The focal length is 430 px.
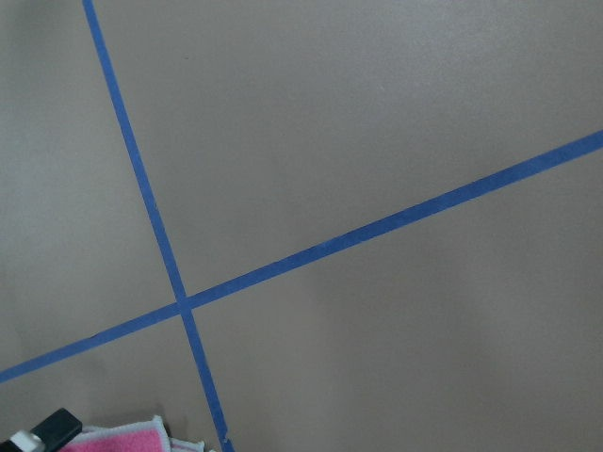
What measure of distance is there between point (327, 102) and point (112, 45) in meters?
0.207

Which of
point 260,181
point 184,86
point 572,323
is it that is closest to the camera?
point 572,323

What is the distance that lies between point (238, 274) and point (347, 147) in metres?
0.125

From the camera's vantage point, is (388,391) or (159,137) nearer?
(388,391)

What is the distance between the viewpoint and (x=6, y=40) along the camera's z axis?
0.421m

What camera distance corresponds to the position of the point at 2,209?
16.22 inches

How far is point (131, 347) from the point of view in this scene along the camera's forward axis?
0.359m

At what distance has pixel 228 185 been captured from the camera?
0.339 meters

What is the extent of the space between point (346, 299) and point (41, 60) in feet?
1.173

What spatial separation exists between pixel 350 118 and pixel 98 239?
0.238m

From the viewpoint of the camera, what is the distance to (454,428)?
281mm

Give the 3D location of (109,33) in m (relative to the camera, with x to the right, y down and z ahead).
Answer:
(-0.169, -0.169, 0.382)

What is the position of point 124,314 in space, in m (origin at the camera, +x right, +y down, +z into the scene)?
(-0.148, 0.075, 0.363)

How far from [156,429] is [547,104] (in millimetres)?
365

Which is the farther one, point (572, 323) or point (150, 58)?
point (150, 58)

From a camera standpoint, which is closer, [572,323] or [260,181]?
[572,323]

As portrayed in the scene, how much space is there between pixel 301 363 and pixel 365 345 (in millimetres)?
49

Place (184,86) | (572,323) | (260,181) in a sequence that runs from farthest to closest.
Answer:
(184,86), (260,181), (572,323)

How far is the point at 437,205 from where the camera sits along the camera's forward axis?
0.290 metres

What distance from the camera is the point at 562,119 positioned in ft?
0.885

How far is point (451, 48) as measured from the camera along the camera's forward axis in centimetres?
29.2

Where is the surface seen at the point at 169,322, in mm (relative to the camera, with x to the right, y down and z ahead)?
(-107, 79, 349)

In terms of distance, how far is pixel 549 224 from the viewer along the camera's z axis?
0.269 meters
